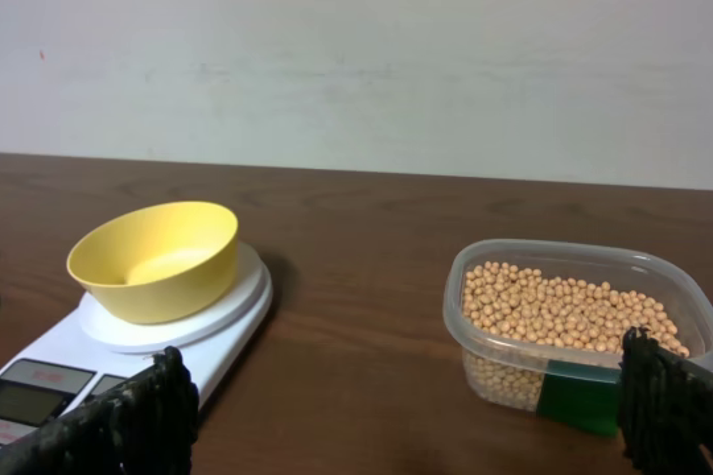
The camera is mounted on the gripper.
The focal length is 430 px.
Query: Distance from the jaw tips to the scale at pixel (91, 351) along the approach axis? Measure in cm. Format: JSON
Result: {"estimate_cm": 17}
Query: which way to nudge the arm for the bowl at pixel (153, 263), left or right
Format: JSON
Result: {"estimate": "left"}
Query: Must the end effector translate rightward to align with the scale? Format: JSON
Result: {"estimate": false}
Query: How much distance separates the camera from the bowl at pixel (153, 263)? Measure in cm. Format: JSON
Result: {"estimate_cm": 36}
